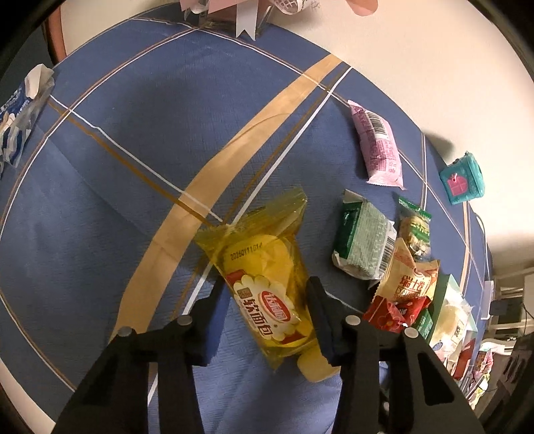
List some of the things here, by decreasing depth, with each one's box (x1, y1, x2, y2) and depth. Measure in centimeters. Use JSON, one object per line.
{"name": "small green snack packet", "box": [398, 197, 431, 262], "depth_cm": 18.6}
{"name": "pink snack package", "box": [348, 100, 405, 190], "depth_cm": 17.8}
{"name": "green snack package", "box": [412, 309, 433, 339], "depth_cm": 15.7}
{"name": "small green snack packet", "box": [332, 190, 396, 280], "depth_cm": 15.2}
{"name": "pale yellow object", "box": [297, 345, 340, 383], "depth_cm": 11.9}

